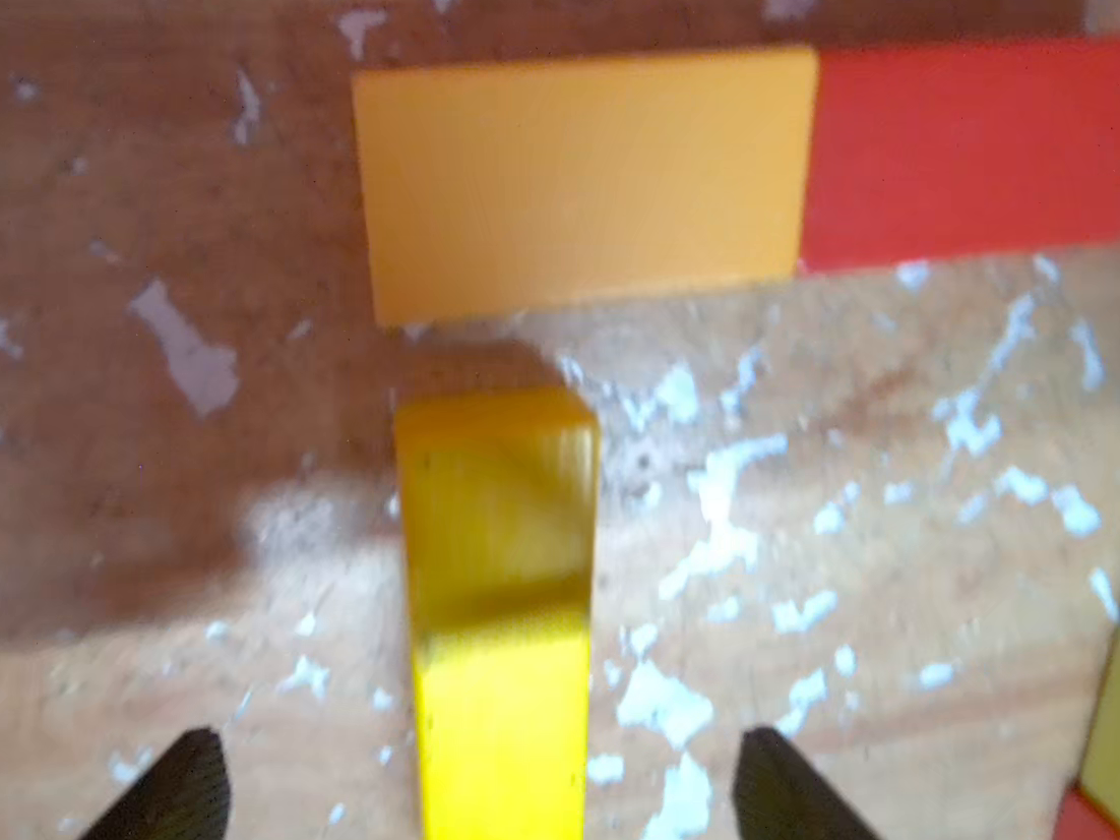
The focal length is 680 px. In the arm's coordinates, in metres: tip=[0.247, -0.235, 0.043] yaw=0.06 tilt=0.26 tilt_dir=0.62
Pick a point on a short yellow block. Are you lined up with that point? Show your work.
Short yellow block: pixel (495, 652)
Spot straight below the gripper: (454, 686)
Gap right in the picture ≈ 0.007 m
Gap up in the picture ≈ 0.006 m
Picture right, in the arm's axes = (cos(yaw), sin(yaw)) = (cos(0.06), sin(0.06)) = (0.998, 0.060)
Picture up, in the arm's axes = (-sin(yaw), cos(yaw)) = (-0.060, 0.998)
Move = gap right × picture right + gap up × picture up = 0.007 × (0.998, 0.060) + 0.006 × (-0.060, 0.998) = (0.007, 0.006) m
Goal = tip + move = (0.247, -0.235) + (0.007, 0.006) = (0.254, -0.229) m
Distance to move = √(0.007² + 0.006²) = 0.009 m
Lined up (within 0.02 m)? 0.009 < 0.02, so yes
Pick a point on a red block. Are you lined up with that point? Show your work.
Red block: pixel (977, 152)
Spot straight below the gripper: (454, 686)
Gap right in the picture ≈ 0.078 m
Gap up in the picture ≈ 0.074 m
Picture right, in the arm's axes = (cos(yaw), sin(yaw)) = (cos(0.06), sin(0.06)) = (0.998, 0.060)
Picture up, in the arm's axes = (-sin(yaw), cos(yaw)) = (-0.060, 0.998)
Move = gap right × picture right + gap up × picture up = 0.078 × (0.998, 0.060) + 0.074 × (-0.060, 0.998) = (0.073, 0.079) m
Goal = tip + move = (0.247, -0.235) + (0.073, 0.079) = (0.320, -0.156) m
Distance to move = √(0.073² + 0.079²) = 0.108 m
Lined up (within 0.02 m)? 0.108 ≥ 0.02, so no
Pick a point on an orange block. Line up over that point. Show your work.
Orange block: pixel (585, 181)
Spot straight below the gripper: (454, 686)
Gap right in the picture ≈ 0.018 m
Gap up in the picture ≈ 0.072 m
Picture right, in the arm's axes = (cos(yaw), sin(yaw)) = (cos(0.06), sin(0.06)) = (0.998, 0.060)
Picture up, in the arm's axes = (-sin(yaw), cos(yaw)) = (-0.060, 0.998)
Move = gap right × picture right + gap up × picture up = 0.018 × (0.998, 0.060) + 0.072 × (-0.060, 0.998) = (0.014, 0.073) m
Goal = tip + move = (0.247, -0.235) + (0.014, 0.073) = (0.261, -0.162) m
Distance to move = √(0.014² + 0.073²) = 0.074 m
Lined up before moving (within 0.02 m)? 0.074 ≥ 0.02, so no
